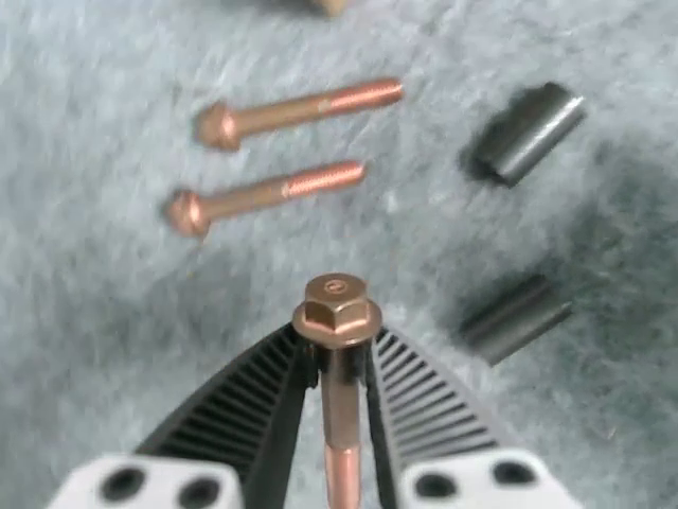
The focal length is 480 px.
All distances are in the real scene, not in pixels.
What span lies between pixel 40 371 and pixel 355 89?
0.576 ft

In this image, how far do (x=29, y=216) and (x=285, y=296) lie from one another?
11.4 centimetres

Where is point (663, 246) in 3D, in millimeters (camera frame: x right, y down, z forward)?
(113, -2, 167)

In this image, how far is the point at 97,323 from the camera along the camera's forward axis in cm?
19.9

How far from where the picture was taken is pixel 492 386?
0.179 metres

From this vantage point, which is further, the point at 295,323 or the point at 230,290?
the point at 230,290

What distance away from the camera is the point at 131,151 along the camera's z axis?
0.634ft

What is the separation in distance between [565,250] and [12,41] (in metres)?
0.236

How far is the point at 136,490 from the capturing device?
7.3 centimetres

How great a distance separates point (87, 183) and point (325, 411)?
0.466ft

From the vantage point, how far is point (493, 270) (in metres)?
0.177

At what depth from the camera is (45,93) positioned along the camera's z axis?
0.197 metres

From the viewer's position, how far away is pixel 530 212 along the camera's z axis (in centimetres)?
17.4

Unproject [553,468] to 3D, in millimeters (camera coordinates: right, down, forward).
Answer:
(79, 79, 177)

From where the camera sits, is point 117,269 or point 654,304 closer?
point 654,304

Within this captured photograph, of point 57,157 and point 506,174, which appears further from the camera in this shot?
point 57,157

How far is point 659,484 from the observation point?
0.172m

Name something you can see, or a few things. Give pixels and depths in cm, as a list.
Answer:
- copper bolt [336, 316]: 10.9 cm
